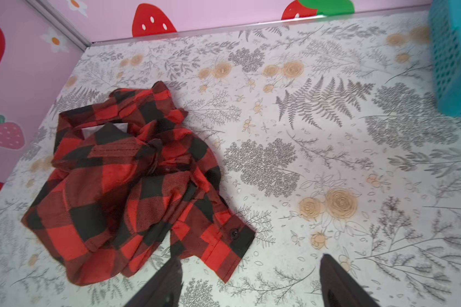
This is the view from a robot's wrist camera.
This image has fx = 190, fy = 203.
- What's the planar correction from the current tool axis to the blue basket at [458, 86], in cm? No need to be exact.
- 24cm right, then 6cm up
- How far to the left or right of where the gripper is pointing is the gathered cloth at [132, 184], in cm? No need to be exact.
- 17cm left
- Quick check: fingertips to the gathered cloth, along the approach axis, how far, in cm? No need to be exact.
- ~16cm
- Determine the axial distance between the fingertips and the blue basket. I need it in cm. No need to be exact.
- ~16cm
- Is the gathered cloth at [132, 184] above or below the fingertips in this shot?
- above
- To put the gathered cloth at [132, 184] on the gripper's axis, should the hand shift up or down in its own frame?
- down
